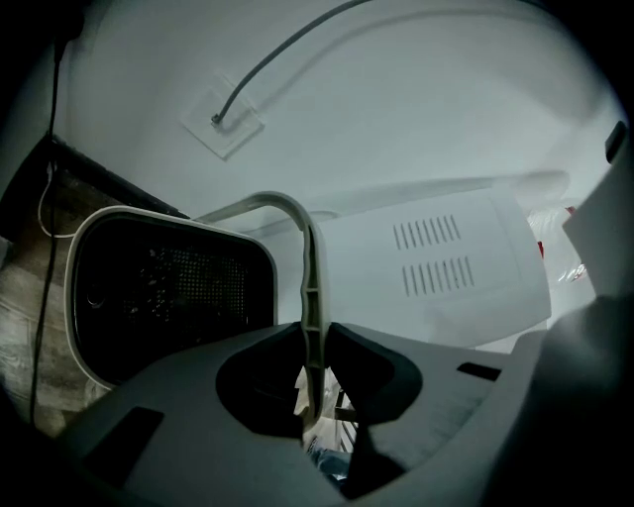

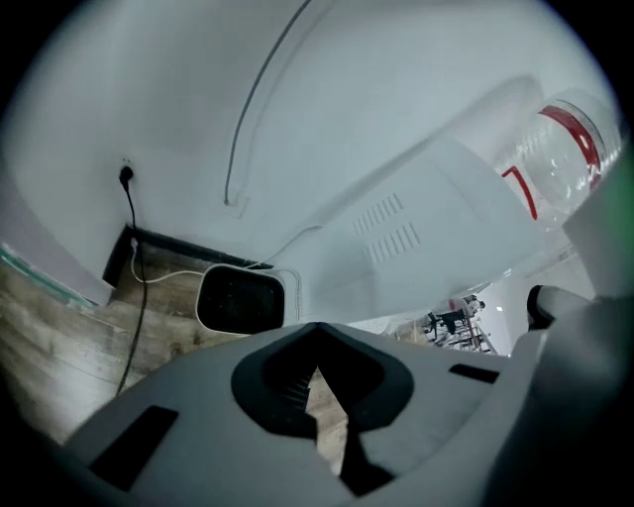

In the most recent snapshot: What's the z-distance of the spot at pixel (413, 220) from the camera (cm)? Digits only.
23.7
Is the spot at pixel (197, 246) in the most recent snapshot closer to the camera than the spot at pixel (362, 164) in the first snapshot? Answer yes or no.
no
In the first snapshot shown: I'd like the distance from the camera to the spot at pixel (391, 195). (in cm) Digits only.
26.1
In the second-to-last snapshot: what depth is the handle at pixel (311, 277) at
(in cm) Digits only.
10.5
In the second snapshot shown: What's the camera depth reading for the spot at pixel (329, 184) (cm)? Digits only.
32.2
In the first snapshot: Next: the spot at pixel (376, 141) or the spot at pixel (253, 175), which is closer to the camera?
spot at pixel (376, 141)
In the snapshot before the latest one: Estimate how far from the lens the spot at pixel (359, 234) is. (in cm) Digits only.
28.3
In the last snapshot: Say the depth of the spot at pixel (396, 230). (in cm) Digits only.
25.9
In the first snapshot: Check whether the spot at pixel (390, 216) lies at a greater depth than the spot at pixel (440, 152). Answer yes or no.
yes
